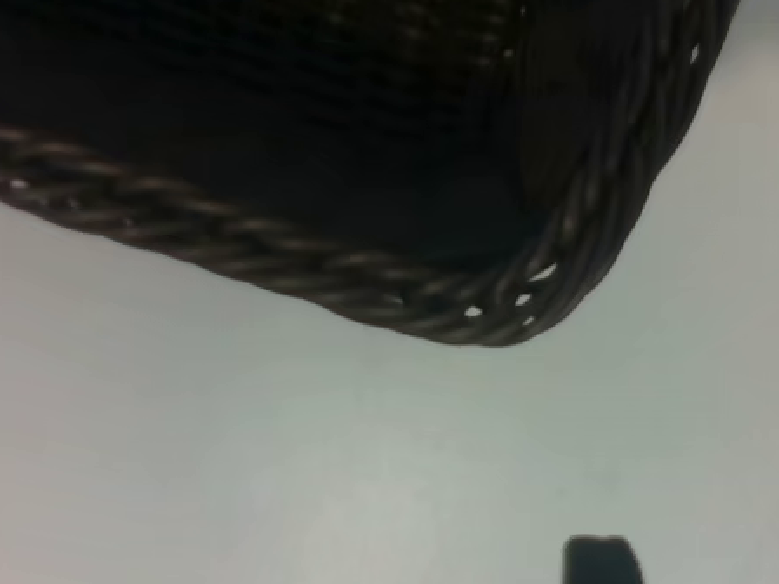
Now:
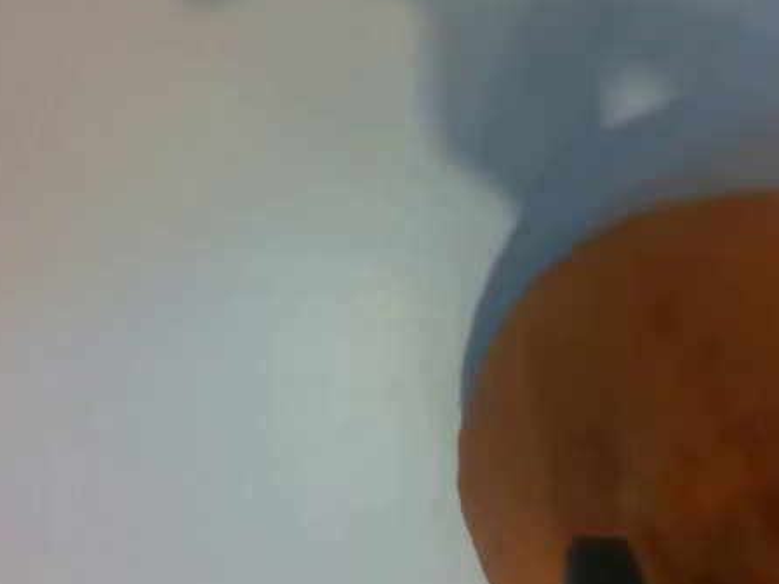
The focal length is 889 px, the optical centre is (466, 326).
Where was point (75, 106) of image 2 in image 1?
[769, 112]
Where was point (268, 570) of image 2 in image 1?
[743, 383]
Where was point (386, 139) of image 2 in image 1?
out of view
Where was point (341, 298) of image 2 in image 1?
out of view
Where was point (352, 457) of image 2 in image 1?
out of view
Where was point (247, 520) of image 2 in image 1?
[746, 350]
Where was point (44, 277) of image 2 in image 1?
[711, 185]
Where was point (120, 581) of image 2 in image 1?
[663, 359]
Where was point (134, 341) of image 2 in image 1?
[737, 232]
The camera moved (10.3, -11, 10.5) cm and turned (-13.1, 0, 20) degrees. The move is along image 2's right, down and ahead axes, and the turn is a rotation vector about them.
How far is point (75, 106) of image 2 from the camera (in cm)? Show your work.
Same point in image 1: (769, 112)
Lens distortion: small
With the camera's turn undone = (769, 112) rotated by (13.1, 0, -20) degrees = (661, -220)
Parallax in x = 661 − 75 = 586 px
Pixels from centre = 661 − 466 = 195 px
Depth = (focal length × move right − pixels from centre × move ahead) / parallax = (889 × 10.3 − 195 × 10.5) / 586 = (9156.7 − 2047.5) / 586 = 7109.2 / 586 = 12.1 cm
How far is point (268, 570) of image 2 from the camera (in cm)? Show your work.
Same point in image 1: (743, 383)
Lens distortion: small
With the camera's turn undone = (743, 383) rotated by (13.1, 0, -20) degrees = (717, 81)
Parallax in y = 81 − 570 = -489 px
Pixels from centre = 81 − 326 = -245 px
Depth = (focal length × move down − pixels from centre × move ahead) / parallax = (889 × (-11) − (-245) × 10.5) / (-489) = (-9779 − (-2572.5)) / (-489) = -7206.5 / (-489) = 14.7 cm
